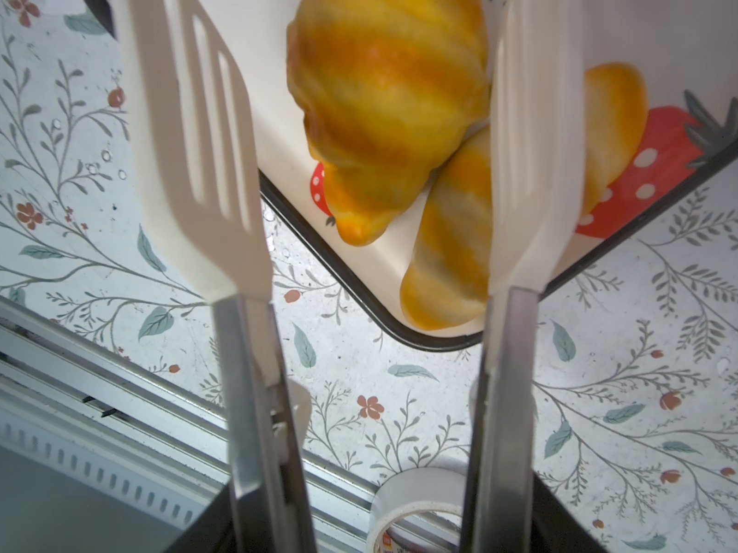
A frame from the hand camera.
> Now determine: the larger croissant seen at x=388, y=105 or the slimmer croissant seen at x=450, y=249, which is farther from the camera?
That's the slimmer croissant.
